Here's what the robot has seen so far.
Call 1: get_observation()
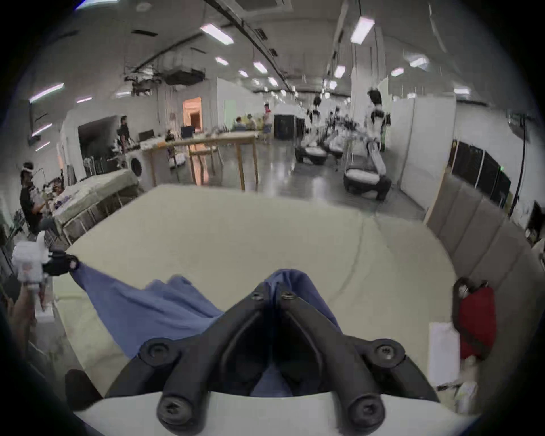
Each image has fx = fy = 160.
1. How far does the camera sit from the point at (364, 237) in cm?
61.4 centimeters
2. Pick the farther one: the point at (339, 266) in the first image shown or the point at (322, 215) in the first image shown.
The point at (322, 215) in the first image shown
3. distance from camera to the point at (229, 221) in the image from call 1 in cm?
70.5 centimeters
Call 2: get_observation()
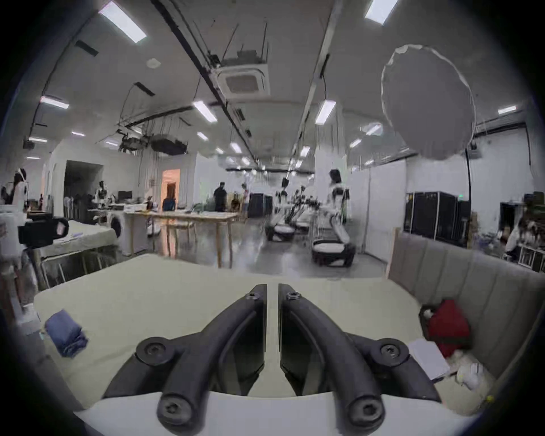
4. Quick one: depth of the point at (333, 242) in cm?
244.9 centimeters
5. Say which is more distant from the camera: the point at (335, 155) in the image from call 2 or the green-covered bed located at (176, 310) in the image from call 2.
The point at (335, 155) in the image from call 2
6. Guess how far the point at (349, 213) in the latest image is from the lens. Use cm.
331.8 centimeters
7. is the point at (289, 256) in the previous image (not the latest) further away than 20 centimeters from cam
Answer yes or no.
Yes
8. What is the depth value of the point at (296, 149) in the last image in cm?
832.6 centimeters
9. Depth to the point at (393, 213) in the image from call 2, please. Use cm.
219.3 centimeters
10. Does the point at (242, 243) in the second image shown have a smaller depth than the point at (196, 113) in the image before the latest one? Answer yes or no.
Yes
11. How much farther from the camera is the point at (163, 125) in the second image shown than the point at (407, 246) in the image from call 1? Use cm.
518.5 centimeters
